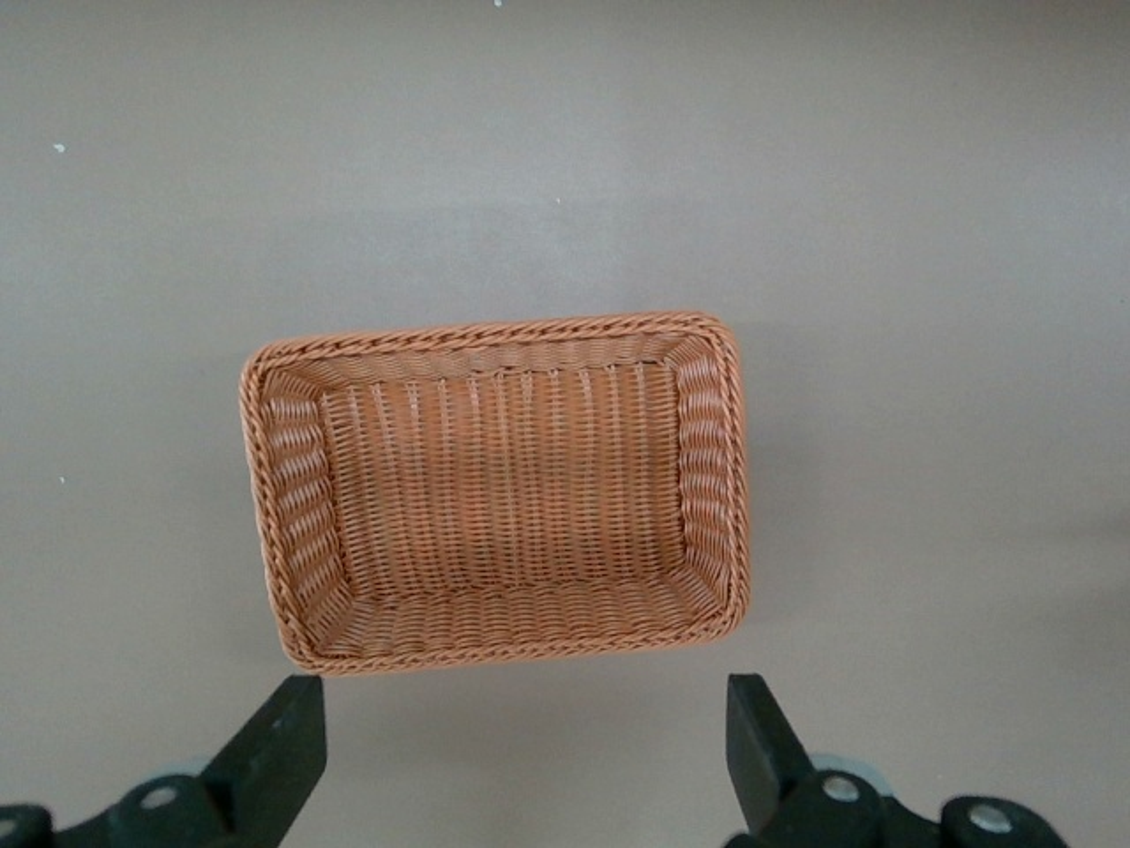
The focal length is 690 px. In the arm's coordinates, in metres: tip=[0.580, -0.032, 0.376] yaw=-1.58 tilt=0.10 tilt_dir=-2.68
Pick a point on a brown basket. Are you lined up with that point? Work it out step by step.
Brown basket: at (484, 493)
Going straight down, the gripper lands at: (534, 426)
Offset right in the image ≈ -0.041 m
Offset up in the image ≈ -0.051 m
Image right, in the arm's axes = (cos(yaw), sin(yaw)) = (cos(-1.58), sin(-1.58)) = (-0.009, -1.000)
Image up, in the arm's axes = (-sin(yaw), cos(yaw)) = (1.000, -0.009)
Move = offset right × image right + offset up × image up = -0.041 × (-0.009, -1.000) + (-0.051) × (1.000, -0.009) = (-0.051, 0.041) m
New position = tip + move = (0.580, -0.032) + (-0.051, 0.041) = (0.529, 0.009) m
Length of the move = √((-0.051)² + 0.041²) = 0.065 m
Lined up (within 0.02 m)? 0.065 ≥ 0.02, so no
